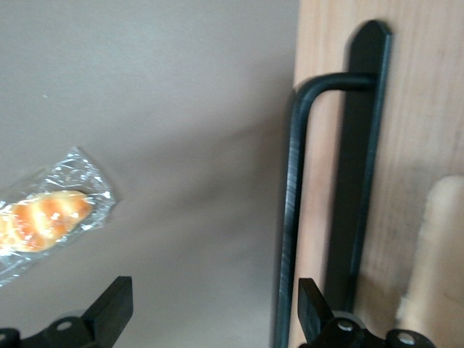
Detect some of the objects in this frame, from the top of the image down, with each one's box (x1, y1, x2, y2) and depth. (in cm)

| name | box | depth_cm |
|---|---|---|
| light wooden board | [294, 0, 464, 336] | 10.5 |
| black door handle | [273, 21, 392, 348] | 12.3 |
| plastic wrapped bread | [0, 148, 115, 287] | 31.7 |

